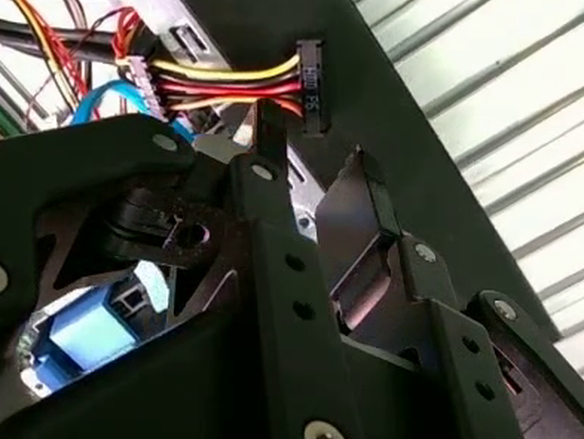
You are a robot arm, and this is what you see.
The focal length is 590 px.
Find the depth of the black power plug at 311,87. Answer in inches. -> Around 5.7 in.
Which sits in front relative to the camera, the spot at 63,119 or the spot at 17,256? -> I'd say the spot at 17,256.
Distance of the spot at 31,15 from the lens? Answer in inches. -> It's 9.8 in away.
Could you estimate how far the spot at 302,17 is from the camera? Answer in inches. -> Its depth is about 6.0 in.
